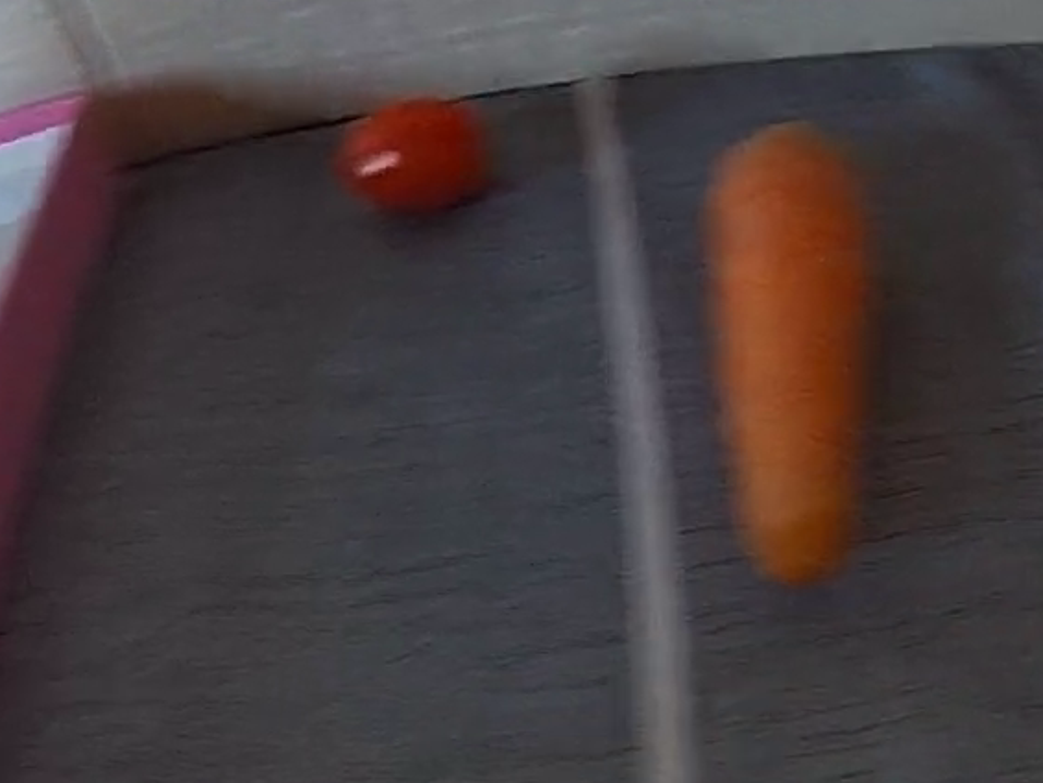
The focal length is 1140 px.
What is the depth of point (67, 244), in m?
0.25
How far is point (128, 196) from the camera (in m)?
0.28
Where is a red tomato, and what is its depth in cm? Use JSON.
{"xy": [414, 154], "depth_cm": 23.5}
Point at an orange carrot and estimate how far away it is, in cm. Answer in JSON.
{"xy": [783, 204], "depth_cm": 18.7}
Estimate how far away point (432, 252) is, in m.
0.24
